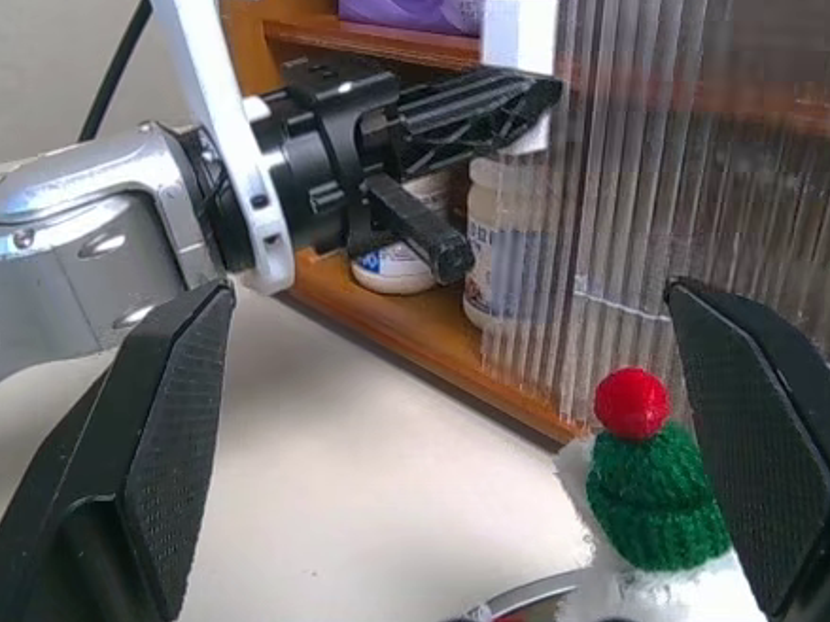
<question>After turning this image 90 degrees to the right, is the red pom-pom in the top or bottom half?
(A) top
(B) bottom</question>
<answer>(B)</answer>
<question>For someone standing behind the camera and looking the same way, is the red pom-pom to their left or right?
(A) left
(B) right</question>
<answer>(B)</answer>
